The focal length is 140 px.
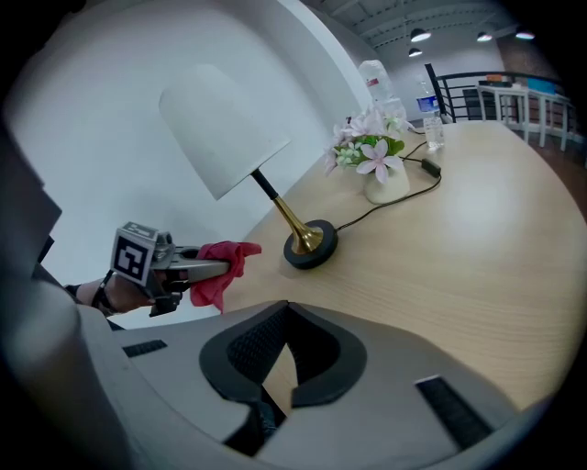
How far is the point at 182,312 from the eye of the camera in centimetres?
44.8

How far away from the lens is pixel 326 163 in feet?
0.988

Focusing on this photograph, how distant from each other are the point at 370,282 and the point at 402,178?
0.224 m

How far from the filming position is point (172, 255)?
0.192 m

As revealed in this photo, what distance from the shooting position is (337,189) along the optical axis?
0.443 meters

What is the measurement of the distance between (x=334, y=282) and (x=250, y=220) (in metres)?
0.488

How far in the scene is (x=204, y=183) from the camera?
0.552 ft

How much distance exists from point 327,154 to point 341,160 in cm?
6.9

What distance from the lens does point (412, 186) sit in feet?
0.847

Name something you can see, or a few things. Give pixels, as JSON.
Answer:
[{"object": "black cord", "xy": [398, 200]}]

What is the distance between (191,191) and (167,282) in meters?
0.415

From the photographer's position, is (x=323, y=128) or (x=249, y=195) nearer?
(x=249, y=195)

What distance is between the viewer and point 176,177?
41.3 cm

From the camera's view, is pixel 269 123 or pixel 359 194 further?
pixel 359 194

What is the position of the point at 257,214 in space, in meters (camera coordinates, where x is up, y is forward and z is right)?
(0.089, 0.633, -0.157)

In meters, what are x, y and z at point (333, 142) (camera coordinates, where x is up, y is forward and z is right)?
(0.189, 0.253, 0.089)

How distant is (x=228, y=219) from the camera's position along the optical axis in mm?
556

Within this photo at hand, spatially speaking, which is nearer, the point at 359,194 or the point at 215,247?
the point at 215,247
